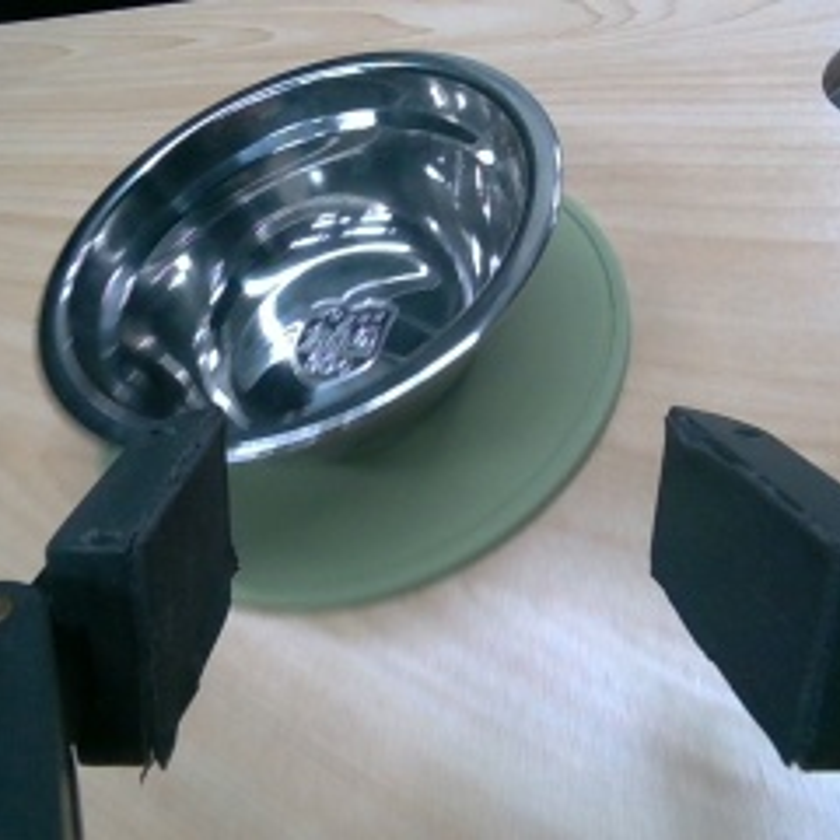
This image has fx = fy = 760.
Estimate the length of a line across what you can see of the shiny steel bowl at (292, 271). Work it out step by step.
True size ≈ 13.7 cm
Edges: (46, 376), (557, 148)
Apparent size = sqrt((557 - 46)^2 + (376 - 148)^2) = 560 px
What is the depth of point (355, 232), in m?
0.23
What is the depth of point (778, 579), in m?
0.07
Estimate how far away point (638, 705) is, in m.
0.15
